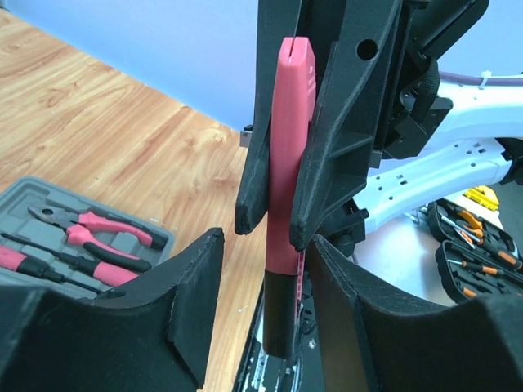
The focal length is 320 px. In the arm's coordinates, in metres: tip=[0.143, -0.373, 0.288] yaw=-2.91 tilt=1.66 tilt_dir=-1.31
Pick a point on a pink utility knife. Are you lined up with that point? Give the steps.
Pink utility knife: pixel (295, 83)
Going straight down, the gripper lands at: (264, 238)
Error right in the picture ≈ -0.019 m, ignoring height (the point only appears right of the landing spot because of the viewpoint)
Error up in the picture ≈ 0.002 m
Picture right, in the arm's axes = (cos(yaw), sin(yaw)) = (cos(-2.91), sin(-2.91)) = (-0.973, -0.230)
Picture up, in the arm's axes = (-sin(yaw), cos(yaw)) = (0.230, -0.973)
Move = error right × picture right + error up × picture up = -0.019 × (-0.973, -0.230) + 0.002 × (0.230, -0.973) = (0.019, 0.002) m
New position = tip + move = (0.143, -0.373) + (0.019, 0.002) = (0.162, -0.371) m
Distance to move = √(0.019² + 0.002²) = 0.019 m
Lined up (within 0.02 m)? 0.019 < 0.02, so yes
